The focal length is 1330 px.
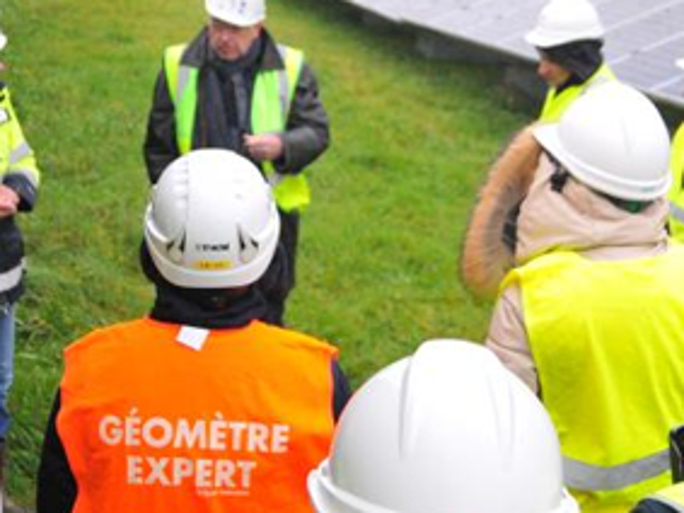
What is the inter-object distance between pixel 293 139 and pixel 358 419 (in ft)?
12.4

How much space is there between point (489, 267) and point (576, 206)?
2.23ft

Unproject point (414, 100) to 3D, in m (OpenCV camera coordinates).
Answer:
(0.69, -1.49, 12.66)

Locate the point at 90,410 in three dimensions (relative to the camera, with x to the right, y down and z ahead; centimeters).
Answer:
(-49, 30, 264)

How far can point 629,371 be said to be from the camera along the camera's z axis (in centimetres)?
309

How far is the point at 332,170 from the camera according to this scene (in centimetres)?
1024

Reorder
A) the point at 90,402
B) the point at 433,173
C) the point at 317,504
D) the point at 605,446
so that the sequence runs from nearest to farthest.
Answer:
1. the point at 317,504
2. the point at 90,402
3. the point at 605,446
4. the point at 433,173

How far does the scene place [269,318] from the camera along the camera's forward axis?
3301mm

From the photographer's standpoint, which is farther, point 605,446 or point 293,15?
point 293,15

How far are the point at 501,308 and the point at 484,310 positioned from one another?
4375 millimetres

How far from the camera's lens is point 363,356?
22.3ft

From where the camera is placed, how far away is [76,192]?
9.32 m

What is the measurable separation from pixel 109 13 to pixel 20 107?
5.43 meters

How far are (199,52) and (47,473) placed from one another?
3119 millimetres

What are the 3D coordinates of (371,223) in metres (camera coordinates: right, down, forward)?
(0.19, -0.22, 8.97)

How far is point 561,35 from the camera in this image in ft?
17.8

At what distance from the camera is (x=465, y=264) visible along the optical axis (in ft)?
12.9

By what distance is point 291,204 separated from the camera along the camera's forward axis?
225 inches

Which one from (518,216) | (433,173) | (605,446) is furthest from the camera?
(433,173)

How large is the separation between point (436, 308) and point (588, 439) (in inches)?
174

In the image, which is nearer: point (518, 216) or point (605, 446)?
point (605, 446)

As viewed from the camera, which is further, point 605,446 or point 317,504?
point 605,446

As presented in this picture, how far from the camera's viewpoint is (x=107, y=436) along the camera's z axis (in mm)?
2620
